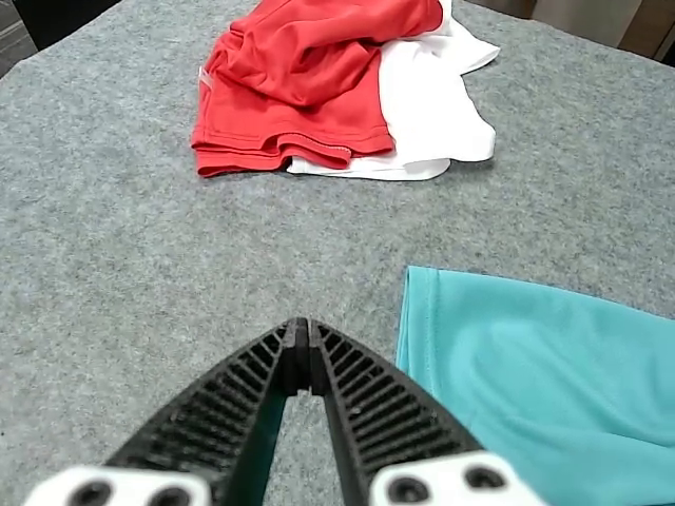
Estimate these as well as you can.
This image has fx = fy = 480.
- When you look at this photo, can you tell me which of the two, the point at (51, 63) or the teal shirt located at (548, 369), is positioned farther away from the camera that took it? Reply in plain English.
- When the point at (51, 63) and the teal shirt located at (548, 369) are compared by camera distance, the farther is the point at (51, 63).
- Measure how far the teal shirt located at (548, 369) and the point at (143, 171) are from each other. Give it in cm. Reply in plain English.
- Measured point to point, the teal shirt located at (548, 369) and the point at (143, 171) are 33cm apart.
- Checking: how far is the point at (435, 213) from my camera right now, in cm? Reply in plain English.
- Relative to the camera, the point at (435, 213) sits at a depth of 36cm.
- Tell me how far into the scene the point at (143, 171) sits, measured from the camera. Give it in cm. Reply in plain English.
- The camera is separated from the point at (143, 171) by 40cm.
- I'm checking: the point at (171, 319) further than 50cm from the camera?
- no
